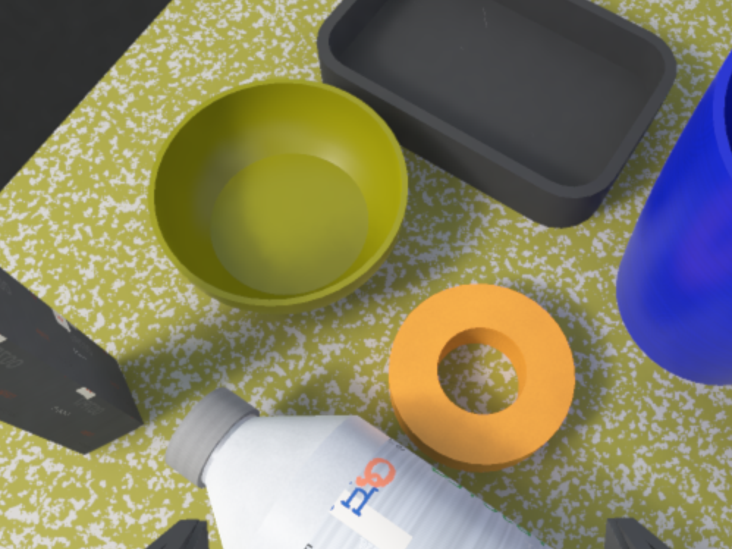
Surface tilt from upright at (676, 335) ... 5 degrees
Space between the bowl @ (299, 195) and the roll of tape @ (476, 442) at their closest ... 2 centimeters
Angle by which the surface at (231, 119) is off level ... 74 degrees
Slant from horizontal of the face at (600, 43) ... 90 degrees
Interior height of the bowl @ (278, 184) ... 3 centimeters
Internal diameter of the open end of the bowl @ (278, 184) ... 9 centimeters
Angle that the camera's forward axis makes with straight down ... 23 degrees
